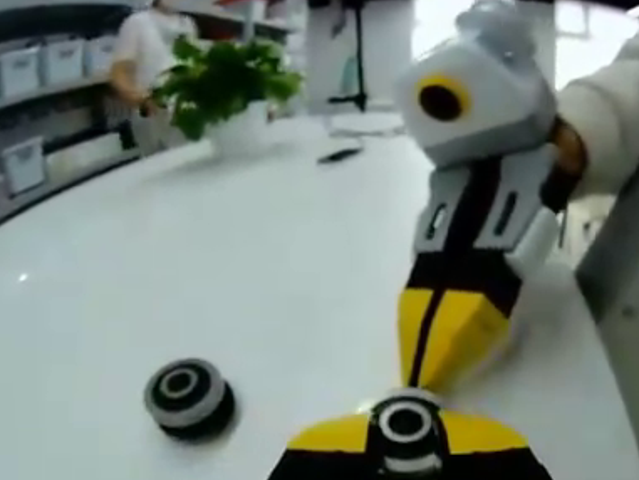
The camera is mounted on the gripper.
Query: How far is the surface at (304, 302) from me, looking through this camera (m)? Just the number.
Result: 0.235
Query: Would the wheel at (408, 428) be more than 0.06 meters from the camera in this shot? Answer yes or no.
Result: yes
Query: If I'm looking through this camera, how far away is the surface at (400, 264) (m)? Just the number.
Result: 0.268
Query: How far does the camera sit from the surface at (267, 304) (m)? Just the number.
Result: 0.238
